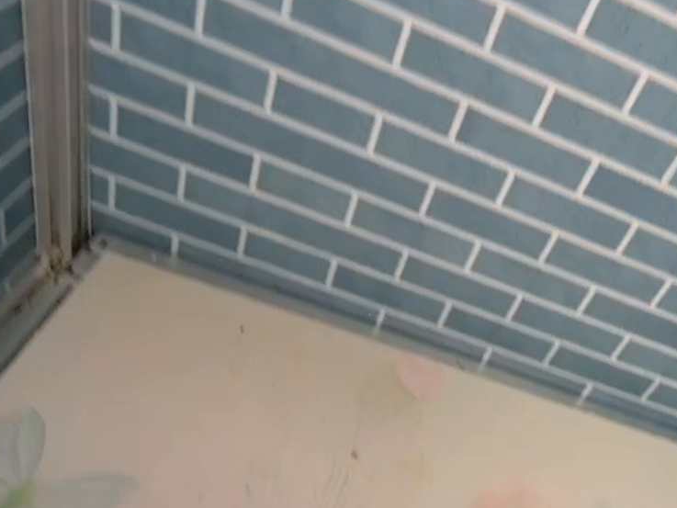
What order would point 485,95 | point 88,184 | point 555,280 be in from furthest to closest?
point 88,184 → point 555,280 → point 485,95

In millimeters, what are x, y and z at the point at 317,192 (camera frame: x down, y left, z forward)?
(-53, 14, 607)

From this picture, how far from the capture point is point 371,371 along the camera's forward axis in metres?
0.621

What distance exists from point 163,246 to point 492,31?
400 millimetres

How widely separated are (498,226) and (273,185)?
21.5 centimetres

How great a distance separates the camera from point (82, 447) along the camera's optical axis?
525 mm

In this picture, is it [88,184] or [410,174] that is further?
[88,184]

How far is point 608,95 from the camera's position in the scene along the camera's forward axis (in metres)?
0.466

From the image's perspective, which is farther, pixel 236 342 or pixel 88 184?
pixel 88 184

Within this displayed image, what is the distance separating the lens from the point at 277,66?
21.26 inches

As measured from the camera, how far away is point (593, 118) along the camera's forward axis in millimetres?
481

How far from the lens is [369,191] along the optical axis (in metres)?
0.590

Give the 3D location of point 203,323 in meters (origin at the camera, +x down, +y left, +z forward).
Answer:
(0.060, 0.115, 0.624)

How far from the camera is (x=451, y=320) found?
0.659 metres

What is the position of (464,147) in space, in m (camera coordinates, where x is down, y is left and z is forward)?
(-0.086, -0.112, 0.533)

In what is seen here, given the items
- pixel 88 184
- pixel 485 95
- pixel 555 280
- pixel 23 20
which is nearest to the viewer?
pixel 485 95

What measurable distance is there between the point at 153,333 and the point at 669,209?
47.1cm

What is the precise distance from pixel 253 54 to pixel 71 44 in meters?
0.140

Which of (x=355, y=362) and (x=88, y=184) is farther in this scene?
(x=88, y=184)

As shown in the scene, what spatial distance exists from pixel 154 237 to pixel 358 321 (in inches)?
8.60

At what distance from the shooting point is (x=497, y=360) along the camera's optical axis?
2.217ft

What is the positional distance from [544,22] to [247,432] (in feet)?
1.289

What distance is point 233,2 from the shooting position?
20.39 inches
